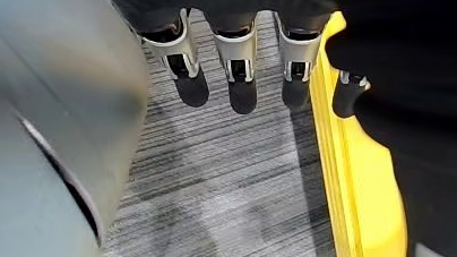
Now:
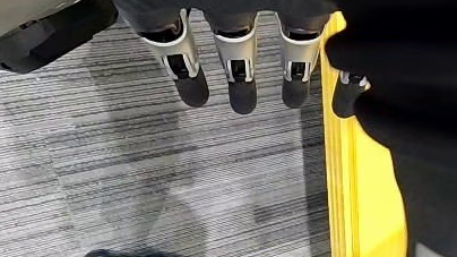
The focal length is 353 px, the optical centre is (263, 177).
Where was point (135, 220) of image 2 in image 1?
[151, 254]
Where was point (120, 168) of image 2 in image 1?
[133, 208]
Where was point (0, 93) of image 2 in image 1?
hidden
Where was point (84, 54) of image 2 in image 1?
hidden
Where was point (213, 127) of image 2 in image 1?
[214, 159]
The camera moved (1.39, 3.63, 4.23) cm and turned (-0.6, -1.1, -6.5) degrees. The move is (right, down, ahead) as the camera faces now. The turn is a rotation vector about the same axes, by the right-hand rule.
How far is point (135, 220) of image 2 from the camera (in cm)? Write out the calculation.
Same point in image 1: (151, 254)
Lens distortion: small
With the camera's turn undone = (151, 254) rotated by (0.6, 1.1, 6.5) degrees = (151, 237)
Parallax in y = 237 - 220 = 17 px
Pixels from centre = 237 - 177 = 60 px
Depth = (focal length * move down - pixels from centre * move ahead) / parallax = (353 * 3.63 - 60 * 4.23) / 17 = (1281.39 - 253.8) / 17 = 1027.59 / 17 = 60.4 cm
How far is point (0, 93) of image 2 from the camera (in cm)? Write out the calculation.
Same point in image 1: hidden, so can't triangulate
Estimated depth ~ 49.6 cm
